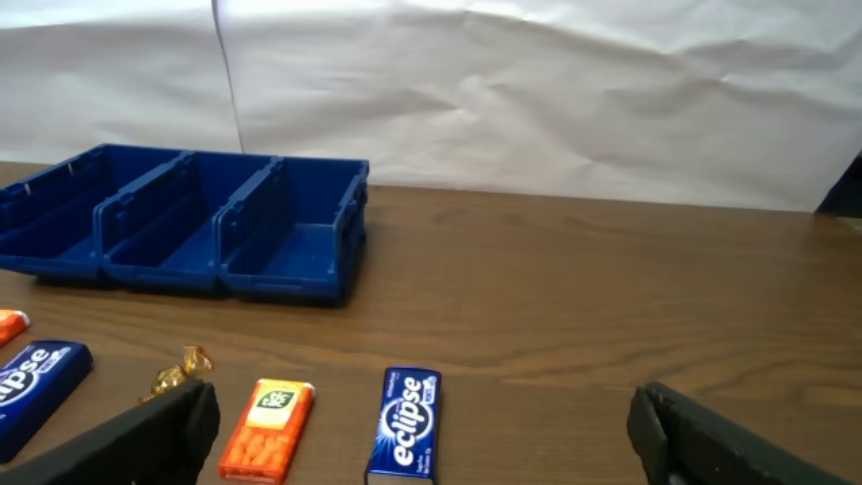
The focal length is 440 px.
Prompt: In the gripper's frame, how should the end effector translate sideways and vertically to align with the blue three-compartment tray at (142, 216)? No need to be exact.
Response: Move 27 centimetres to the left and 9 centimetres down.

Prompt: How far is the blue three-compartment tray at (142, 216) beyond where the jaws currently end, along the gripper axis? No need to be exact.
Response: 29 centimetres from the fingertips.

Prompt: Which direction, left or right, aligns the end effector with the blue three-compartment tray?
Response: The answer is left.

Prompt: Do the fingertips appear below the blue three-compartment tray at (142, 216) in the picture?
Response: Yes.

